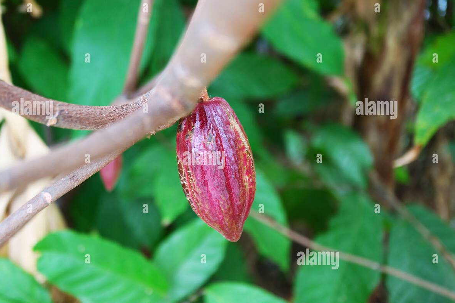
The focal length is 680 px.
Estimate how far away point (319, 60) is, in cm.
124.2
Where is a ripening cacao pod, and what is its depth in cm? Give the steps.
Position in the image: (216, 165)
Edges: (202, 93), (230, 241)
Apparent span = sqrt((230 - 202)**2 + (241 - 93)**2) = 151 px
Real span ~ 13.6 cm
Distance = focal length * real span / apparent span = 680 * 13.6 / 151 = 61.2 cm
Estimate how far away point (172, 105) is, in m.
0.465
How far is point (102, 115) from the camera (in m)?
0.547
